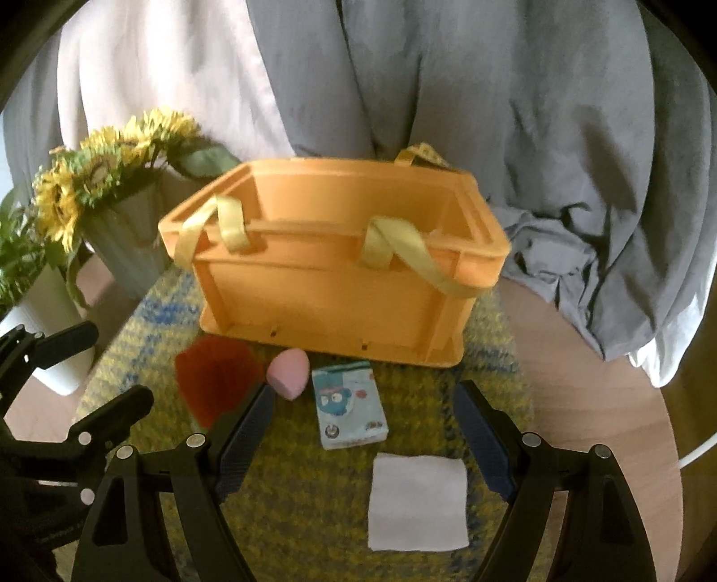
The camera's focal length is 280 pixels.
From the viewpoint of this photo, the surface at x=244, y=306 is twenty-five centimetres away.
From the viewpoint of this photo, the surface at x=400, y=232 is fifteen centimetres away.
From the viewpoint of this photo, the surface at x=341, y=477 is eighteen centimetres away.
